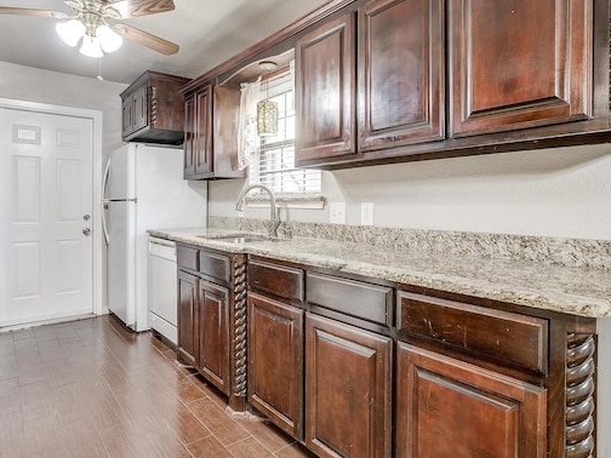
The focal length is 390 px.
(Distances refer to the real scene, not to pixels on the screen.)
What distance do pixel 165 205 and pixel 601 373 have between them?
3351 mm

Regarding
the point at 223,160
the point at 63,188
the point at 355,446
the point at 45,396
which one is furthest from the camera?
the point at 63,188

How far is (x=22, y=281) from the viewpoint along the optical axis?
3.63 metres

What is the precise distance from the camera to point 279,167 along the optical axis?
119 inches

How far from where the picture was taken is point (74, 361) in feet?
9.30

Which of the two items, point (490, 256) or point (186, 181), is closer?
point (490, 256)

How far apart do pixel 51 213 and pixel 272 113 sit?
2541 mm

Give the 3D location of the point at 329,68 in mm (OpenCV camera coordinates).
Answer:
(119, -818, 1954)

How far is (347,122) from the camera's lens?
189 cm

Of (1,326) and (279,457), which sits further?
(1,326)

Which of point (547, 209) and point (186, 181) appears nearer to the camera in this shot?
point (547, 209)

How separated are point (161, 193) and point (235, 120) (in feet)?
3.36

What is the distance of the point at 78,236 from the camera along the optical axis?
3.90 meters

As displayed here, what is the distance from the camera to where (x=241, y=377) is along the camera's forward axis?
213 centimetres

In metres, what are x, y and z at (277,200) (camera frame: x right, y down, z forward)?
(-0.22, -0.22, 2.93)

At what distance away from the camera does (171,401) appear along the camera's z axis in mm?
2280

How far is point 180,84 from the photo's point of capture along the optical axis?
357 cm

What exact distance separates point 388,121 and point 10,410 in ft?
8.35

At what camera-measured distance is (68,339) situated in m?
3.29

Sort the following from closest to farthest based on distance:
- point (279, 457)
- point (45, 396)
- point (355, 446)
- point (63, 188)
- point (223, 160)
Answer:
point (355, 446), point (279, 457), point (45, 396), point (223, 160), point (63, 188)

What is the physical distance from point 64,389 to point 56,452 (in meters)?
0.69

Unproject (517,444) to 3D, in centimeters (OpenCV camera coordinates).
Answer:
(56, 57, 107)

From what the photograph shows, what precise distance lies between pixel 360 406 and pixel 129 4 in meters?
2.17
